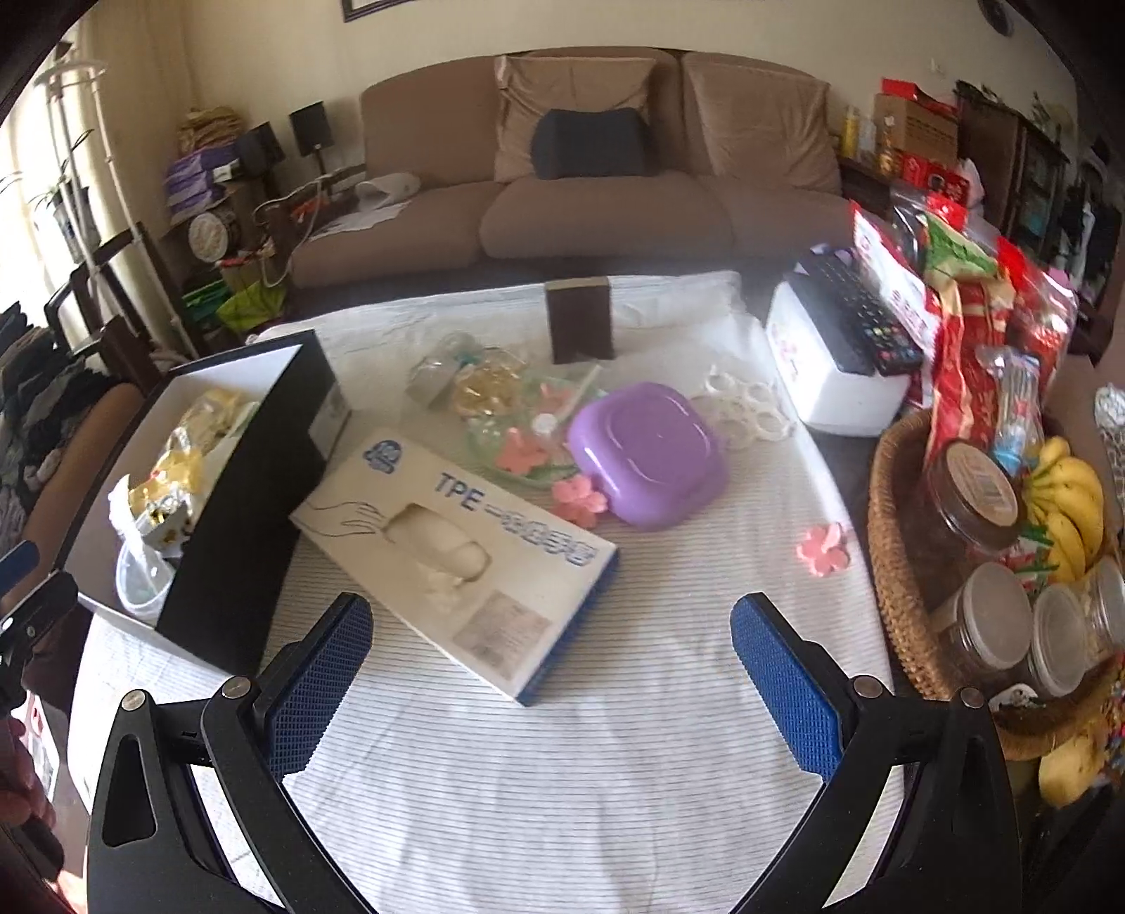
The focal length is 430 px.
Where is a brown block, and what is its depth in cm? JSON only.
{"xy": [579, 320], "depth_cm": 44.8}
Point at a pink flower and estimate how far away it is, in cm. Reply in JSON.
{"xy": [579, 496], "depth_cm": 33.7}
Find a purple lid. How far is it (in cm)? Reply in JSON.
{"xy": [647, 458], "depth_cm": 33.3}
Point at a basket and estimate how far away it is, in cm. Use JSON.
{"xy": [889, 562], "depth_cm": 21.2}
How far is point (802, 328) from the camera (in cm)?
36.1
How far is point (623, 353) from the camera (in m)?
0.491
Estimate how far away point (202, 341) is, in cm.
111.2
